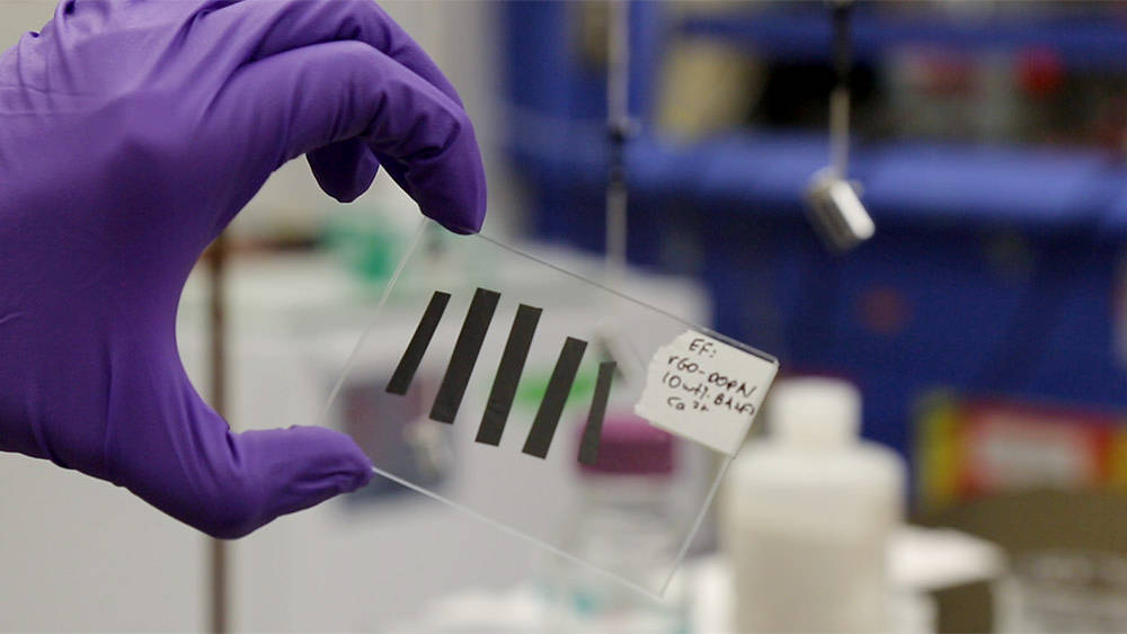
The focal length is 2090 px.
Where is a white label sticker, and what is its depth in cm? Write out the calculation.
Pixel: (704, 391)
Edge pixels: (646, 385), (763, 395)
Apparent size = sqrt((763 - 646)^2 + (395 - 385)^2) = 117 px
Physical size: about 2.3 cm
Depth = focal length * physical size / apparent size = 2090 * 2.3 / 117 = 41.1 cm
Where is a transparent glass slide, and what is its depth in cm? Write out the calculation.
Pixel: (538, 393)
Edge pixels: (355, 349), (741, 440)
Apparent size = sqrt((741 - 355)^2 + (440 - 349)^2) = 397 px
Physical size: about 8.1 cm
Depth = focal length * physical size / apparent size = 2090 * 8.1 / 397 = 42.6 cm
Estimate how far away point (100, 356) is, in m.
0.382
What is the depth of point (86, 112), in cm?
37.2
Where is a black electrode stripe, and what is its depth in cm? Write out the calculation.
Pixel: (508, 374)
Edge pixels: (487, 444), (531, 306)
Apparent size = sqrt((531 - 487)^2 + (444 - 306)^2) = 145 px
Physical size: about 2.9 cm
Depth = focal length * physical size / apparent size = 2090 * 2.9 / 145 = 41.8 cm
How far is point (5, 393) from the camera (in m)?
0.382
